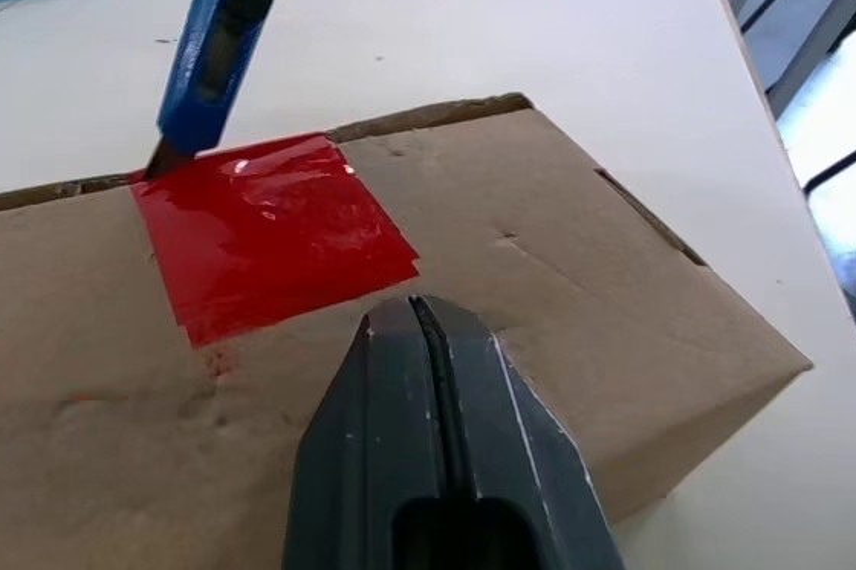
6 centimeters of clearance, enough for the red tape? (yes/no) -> yes
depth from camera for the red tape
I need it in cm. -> 12.1
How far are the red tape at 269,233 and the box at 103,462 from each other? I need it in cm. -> 5.3
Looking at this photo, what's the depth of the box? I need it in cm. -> 8.8
